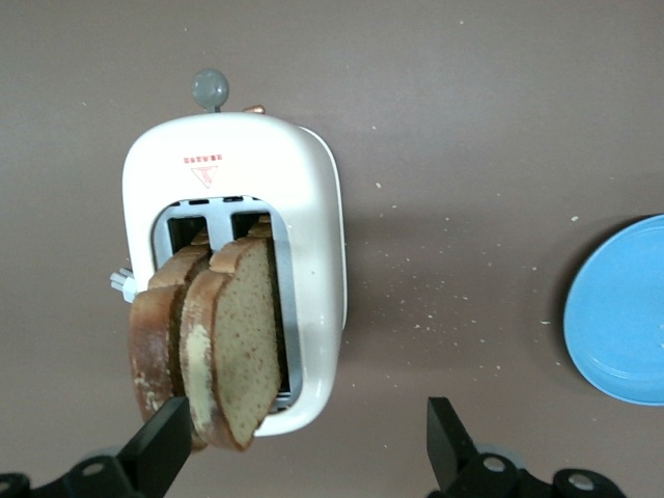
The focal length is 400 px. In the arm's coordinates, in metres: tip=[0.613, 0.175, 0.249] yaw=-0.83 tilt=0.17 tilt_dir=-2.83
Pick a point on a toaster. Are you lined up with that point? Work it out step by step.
Toaster: pixel (215, 170)
Where the gripper would land: (331, 309)
Gap right in the image ≈ -0.066 m
Gap up in the image ≈ 0.093 m
Image right, in the arm's axes = (cos(yaw), sin(yaw)) = (cos(-0.83), sin(-0.83)) = (0.675, -0.738)
Image up, in the arm's axes = (-sin(yaw), cos(yaw)) = (0.738, 0.675)
Move = gap right * image right + gap up * image up = -0.066 * (0.675, -0.738) + 0.093 * (0.738, 0.675) = (0.024, 0.111) m
Target = tip + move = (0.613, 0.175) + (0.024, 0.111) = (0.637, 0.286) m
Length of the move = sqrt(0.024^2 + 0.111^2) = 0.114 m
Lined up (within 0.02 m)? 0.114 >= 0.02, so no
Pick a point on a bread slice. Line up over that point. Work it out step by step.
Bread slice: pixel (229, 362)
Where the gripper would land: (331, 309)
Gap right in the image ≈ -0.045 m
Gap up in the image ≈ 0.000 m
Image right, in the arm's axes = (cos(yaw), sin(yaw)) = (cos(-0.83), sin(-0.83)) = (0.675, -0.738)
Image up, in the arm's axes = (-sin(yaw), cos(yaw)) = (0.738, 0.675)
Move = gap right * image right + gap up * image up = -0.045 * (0.675, -0.738) + 0.000 * (0.738, 0.675) = (-0.030, 0.033) m
Target = tip + move = (0.613, 0.175) + (-0.030, 0.033) = (0.583, 0.208) m
Length of the move = sqrt((-0.030)^2 + 0.033^2) = 0.045 m
Lined up before moving (within 0.02 m)? 0.045 >= 0.02, so no
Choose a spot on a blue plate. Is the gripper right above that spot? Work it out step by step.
Blue plate: pixel (614, 308)
Where the gripper would land: (331, 309)
Gap right in the image ≈ 0.275 m
Gap up in the image ≈ -0.058 m
Image right, in the arm's axes = (cos(yaw), sin(yaw)) = (cos(-0.83), sin(-0.83)) = (0.675, -0.738)
Image up, in the arm's axes = (-sin(yaw), cos(yaw)) = (0.738, 0.675)
Move = gap right * image right + gap up * image up = 0.275 * (0.675, -0.738) + (-0.058) * (0.738, 0.675) = (0.143, -0.242) m
Target = tip + move = (0.613, 0.175) + (0.143, -0.242) = (0.756, -0.067) m
Length of the move = sqrt(0.143^2 + (-0.242)^2) = 0.281 m
Lined up (within 0.02 m)? 0.281 >= 0.02, so no
